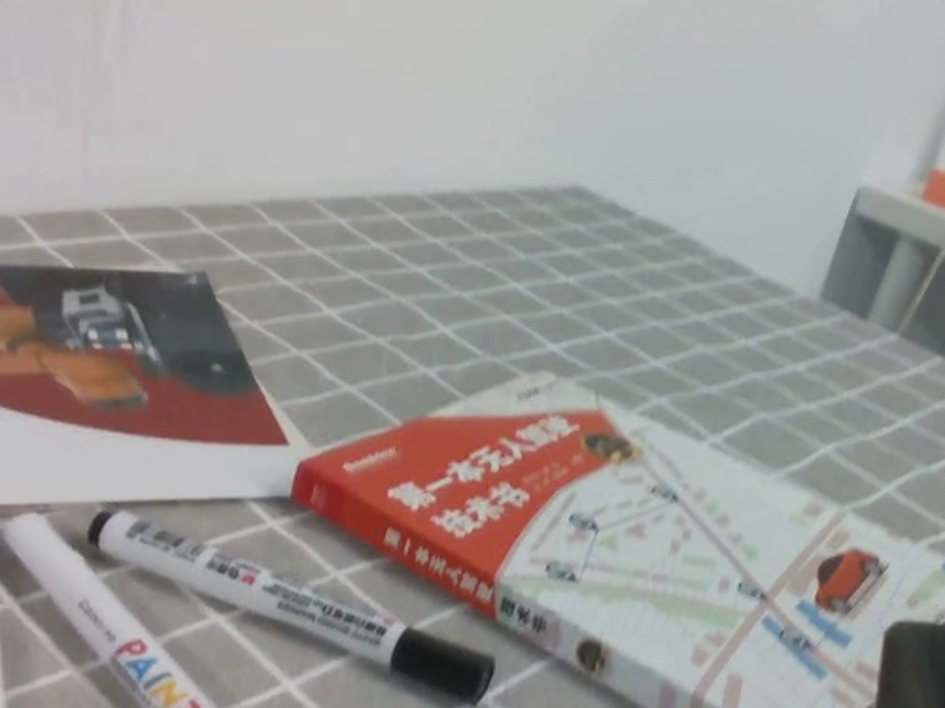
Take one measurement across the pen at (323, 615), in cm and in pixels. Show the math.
Real size: about 14.4 cm
Endpoints: (93, 522), (487, 682)
Size in pixels = sqrt((487 - 93)^2 + (682 - 522)^2) = 425 px
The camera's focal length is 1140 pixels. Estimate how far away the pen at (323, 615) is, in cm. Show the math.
Distance from the camera = focal length * real size / size in pixels = 1140 * 14.4 / 425 = 38.6 cm
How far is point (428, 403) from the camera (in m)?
0.550
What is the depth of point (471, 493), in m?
0.453
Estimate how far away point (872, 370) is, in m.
0.731
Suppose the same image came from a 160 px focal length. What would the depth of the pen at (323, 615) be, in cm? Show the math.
Distance from the camera = focal length * real size / size in pixels = 160 * 14.4 / 425 = 5.4 cm
